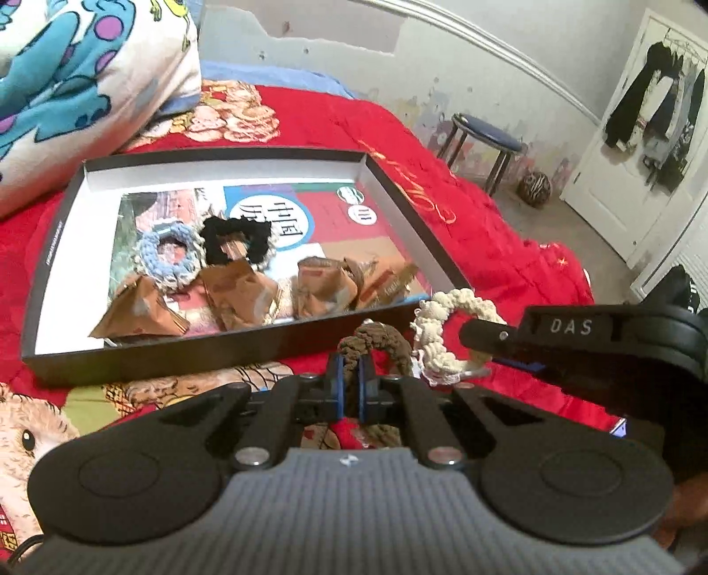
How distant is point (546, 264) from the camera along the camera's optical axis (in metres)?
0.35

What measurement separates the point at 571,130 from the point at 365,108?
209.9 cm

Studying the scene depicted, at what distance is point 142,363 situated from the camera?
156 millimetres

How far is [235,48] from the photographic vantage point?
32.21 inches

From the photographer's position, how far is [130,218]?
0.24 metres

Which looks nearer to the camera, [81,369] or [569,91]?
[81,369]

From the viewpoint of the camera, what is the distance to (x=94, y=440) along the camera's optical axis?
53mm

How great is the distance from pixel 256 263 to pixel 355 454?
195mm

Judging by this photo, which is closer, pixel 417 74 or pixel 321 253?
pixel 321 253

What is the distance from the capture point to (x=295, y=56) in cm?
92.3

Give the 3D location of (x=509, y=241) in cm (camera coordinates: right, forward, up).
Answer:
(22.1, 41.7, 5.6)

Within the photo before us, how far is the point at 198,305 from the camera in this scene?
21.3cm

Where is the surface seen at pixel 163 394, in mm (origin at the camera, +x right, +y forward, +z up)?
(-112, 167, -68)

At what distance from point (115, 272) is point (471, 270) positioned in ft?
1.03

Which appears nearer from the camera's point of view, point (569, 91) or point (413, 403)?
point (413, 403)

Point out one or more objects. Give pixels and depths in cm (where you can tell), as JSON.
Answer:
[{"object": "blue stool", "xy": [487, 142], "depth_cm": 102.9}, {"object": "black scrunchie", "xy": [237, 243], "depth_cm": 23.5}, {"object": "cartoon-print pillow", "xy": [75, 84]}, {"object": "blue scrunchie", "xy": [171, 257], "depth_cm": 23.4}, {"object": "brown scrunchie", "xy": [376, 343]}, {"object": "shallow black box", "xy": [390, 184], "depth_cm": 33.9}]

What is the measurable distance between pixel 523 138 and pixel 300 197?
1929 mm

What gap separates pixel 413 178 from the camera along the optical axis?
0.43 meters
